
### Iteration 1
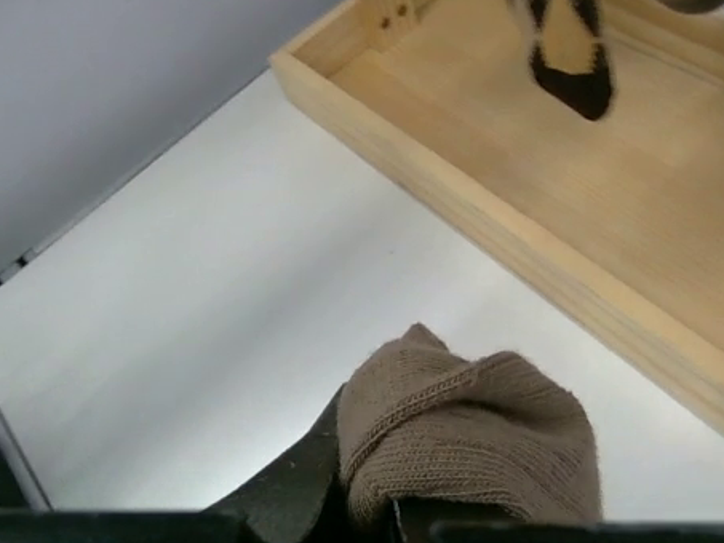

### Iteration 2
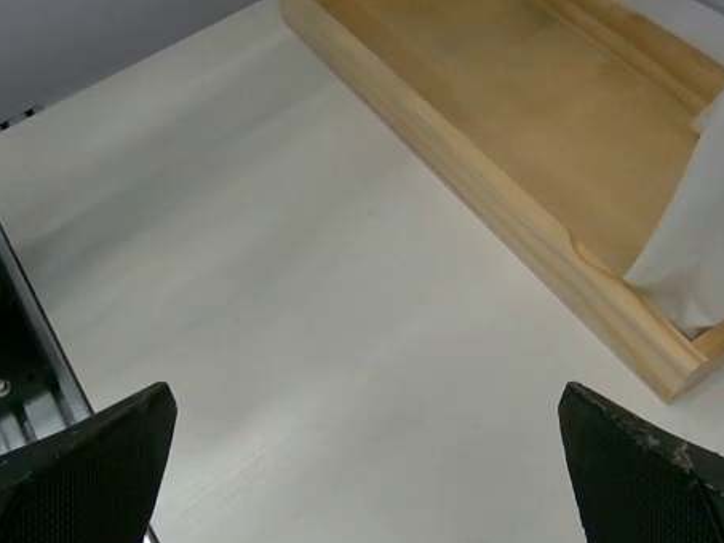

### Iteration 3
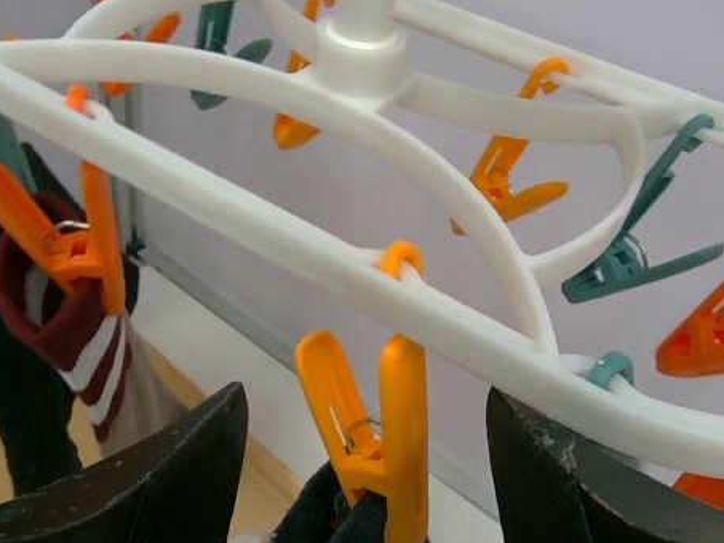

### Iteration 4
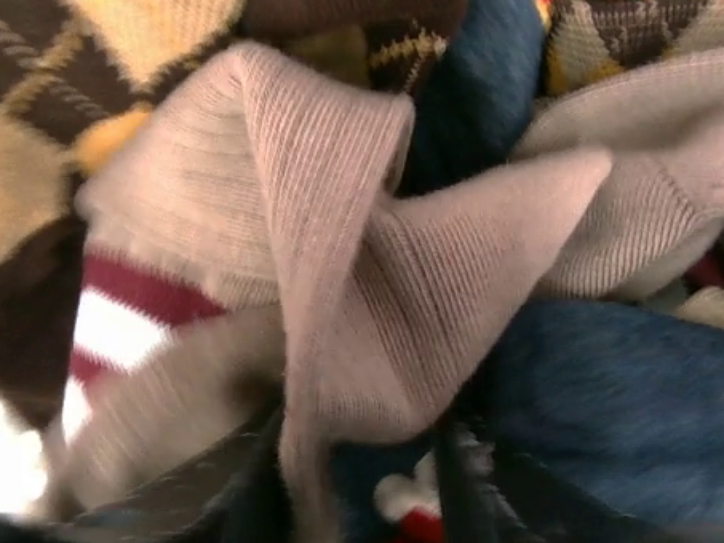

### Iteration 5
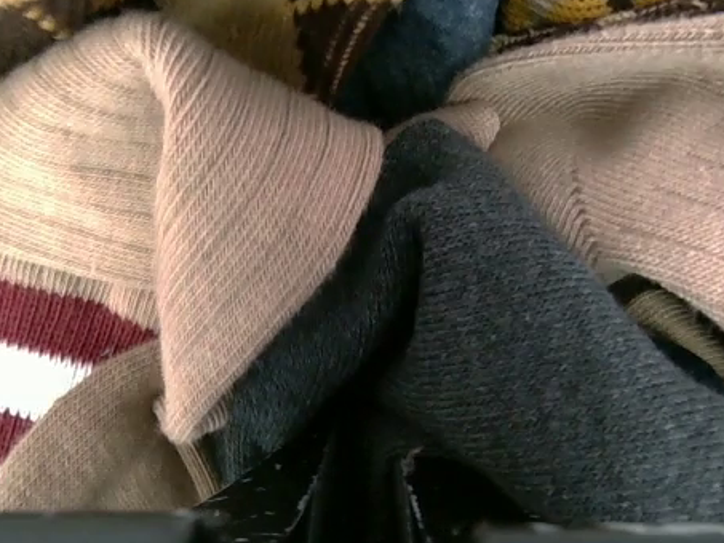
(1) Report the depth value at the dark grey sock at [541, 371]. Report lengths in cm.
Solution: 8.3cm
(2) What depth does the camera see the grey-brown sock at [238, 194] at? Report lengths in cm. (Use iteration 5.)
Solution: 8.6cm
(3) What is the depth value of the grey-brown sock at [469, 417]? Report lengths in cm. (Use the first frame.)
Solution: 9.1cm
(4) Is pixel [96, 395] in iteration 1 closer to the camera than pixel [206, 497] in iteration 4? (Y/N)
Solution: N
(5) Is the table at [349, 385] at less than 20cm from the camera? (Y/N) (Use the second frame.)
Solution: N
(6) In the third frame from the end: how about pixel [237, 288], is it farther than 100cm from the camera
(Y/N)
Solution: N
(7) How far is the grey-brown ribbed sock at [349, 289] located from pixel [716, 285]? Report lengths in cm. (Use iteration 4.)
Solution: 7.1cm
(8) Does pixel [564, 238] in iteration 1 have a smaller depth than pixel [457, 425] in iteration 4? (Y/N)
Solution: N
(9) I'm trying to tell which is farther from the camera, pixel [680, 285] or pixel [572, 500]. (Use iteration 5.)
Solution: pixel [680, 285]
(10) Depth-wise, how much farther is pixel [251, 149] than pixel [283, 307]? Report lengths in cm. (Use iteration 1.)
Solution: 11.0cm
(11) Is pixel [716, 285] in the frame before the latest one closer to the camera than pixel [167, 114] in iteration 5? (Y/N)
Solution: N
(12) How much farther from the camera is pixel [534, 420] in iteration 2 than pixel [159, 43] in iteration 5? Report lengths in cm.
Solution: 33.6cm
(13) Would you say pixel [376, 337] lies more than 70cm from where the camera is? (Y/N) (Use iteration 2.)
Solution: N
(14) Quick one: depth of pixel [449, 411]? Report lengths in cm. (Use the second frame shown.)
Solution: 43.4cm
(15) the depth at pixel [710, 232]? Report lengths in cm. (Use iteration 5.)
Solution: 9.5cm
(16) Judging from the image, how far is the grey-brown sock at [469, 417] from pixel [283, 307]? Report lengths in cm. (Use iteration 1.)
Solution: 39.0cm
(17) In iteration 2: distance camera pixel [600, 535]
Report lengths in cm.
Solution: 12.0cm
